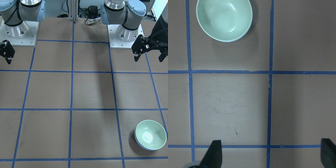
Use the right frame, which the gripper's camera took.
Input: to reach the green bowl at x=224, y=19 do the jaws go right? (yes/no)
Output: no
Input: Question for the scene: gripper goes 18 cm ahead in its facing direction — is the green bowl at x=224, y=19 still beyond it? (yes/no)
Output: yes
